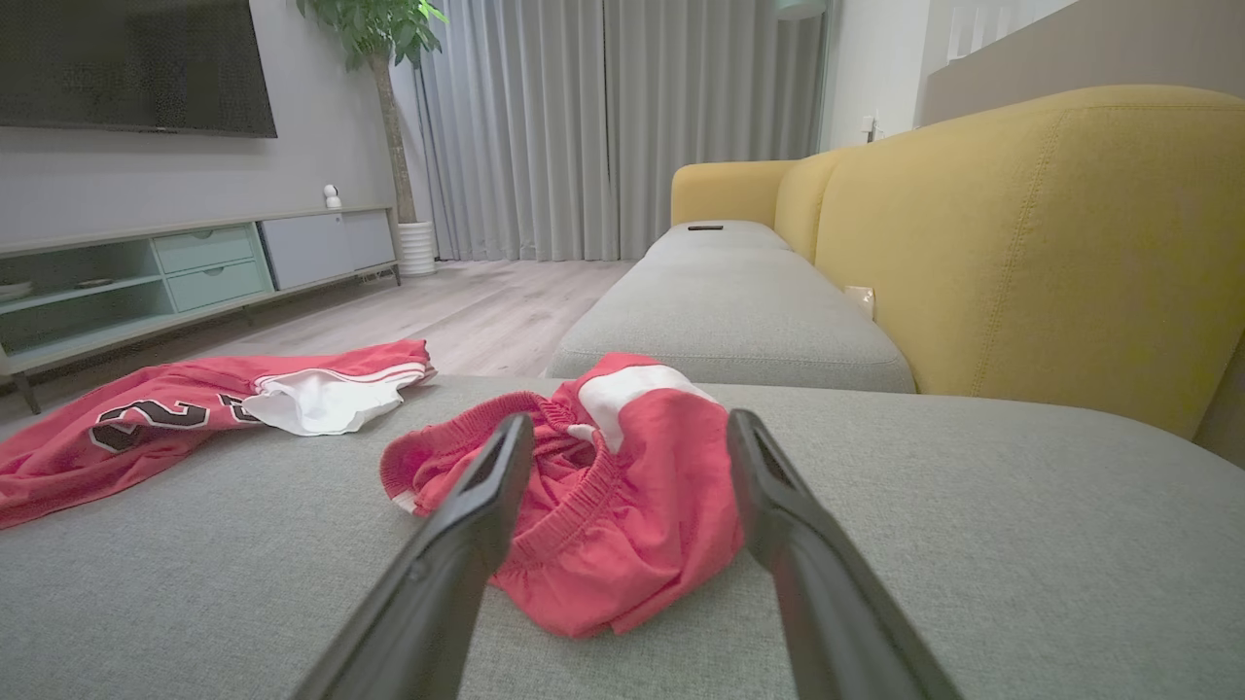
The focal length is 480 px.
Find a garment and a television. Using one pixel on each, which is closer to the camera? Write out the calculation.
Garment: pixel (628, 533), depth ≈ 22.6 cm
Television: pixel (114, 64), depth ≈ 173.6 cm
Comparison: 22.6 < 173.6
Closer: garment
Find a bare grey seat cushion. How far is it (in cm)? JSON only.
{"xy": [1044, 521], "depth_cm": 28.3}
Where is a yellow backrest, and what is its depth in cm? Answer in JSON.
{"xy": [1035, 222], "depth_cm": 52.1}
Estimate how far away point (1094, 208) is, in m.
0.492
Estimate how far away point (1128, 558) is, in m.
0.252
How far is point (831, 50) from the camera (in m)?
2.978
